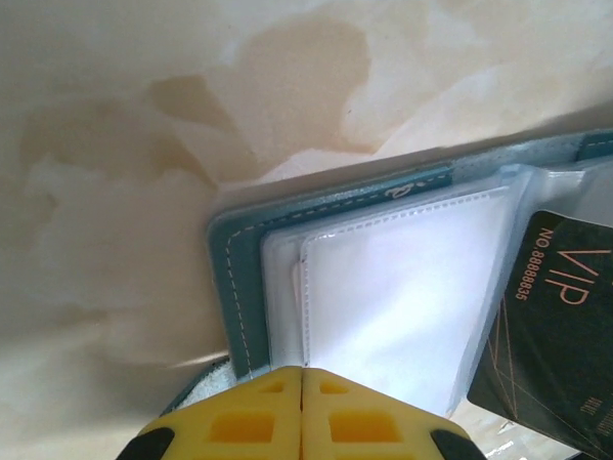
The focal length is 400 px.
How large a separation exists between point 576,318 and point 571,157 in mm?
43

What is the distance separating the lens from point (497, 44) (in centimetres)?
8.6

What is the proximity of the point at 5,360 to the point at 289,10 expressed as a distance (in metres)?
0.082

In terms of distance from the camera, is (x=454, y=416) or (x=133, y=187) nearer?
(x=133, y=187)

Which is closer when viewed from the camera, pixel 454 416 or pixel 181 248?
pixel 181 248

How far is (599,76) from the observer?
10.4 centimetres

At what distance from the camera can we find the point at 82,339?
8.0 cm

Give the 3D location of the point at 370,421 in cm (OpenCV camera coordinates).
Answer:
(1.2, 3.4, 7.1)

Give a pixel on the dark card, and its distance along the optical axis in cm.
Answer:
[562, 329], 11.3 cm

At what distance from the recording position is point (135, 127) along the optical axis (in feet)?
0.213

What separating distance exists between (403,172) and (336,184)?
16 millimetres

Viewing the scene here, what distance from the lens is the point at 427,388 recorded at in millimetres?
130

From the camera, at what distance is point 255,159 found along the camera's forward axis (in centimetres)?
7.6

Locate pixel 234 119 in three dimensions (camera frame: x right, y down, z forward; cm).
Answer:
(-1.3, -1.9, 7.1)

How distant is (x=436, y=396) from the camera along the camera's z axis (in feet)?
0.445

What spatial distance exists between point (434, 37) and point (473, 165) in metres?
0.032

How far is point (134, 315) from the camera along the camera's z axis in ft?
0.269

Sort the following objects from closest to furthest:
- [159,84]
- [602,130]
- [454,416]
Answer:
[159,84]
[602,130]
[454,416]
